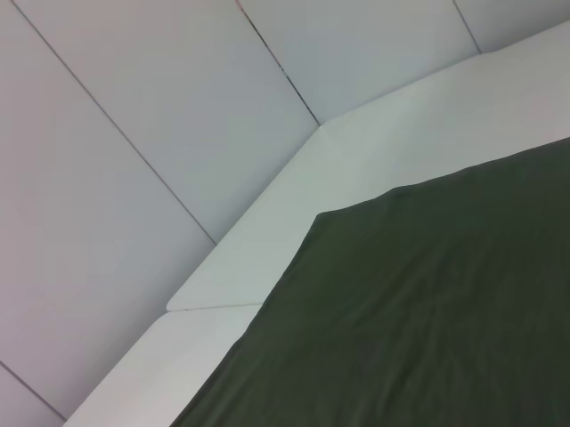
how far between the surface at (546, 199) and the surface at (554, 114)
(Unit: centimeters) about 17.0 cm
Quick one: the surface at (492, 287) or the surface at (399, 89), which is farther out from the camera? the surface at (399, 89)
Roughly how far is the surface at (91, 132) from the surface at (330, 45) in the actual scene in centimeters? about 48.2 cm
Can you tell how far the surface at (546, 199) is from the camera in centimeters? about 50.2 cm
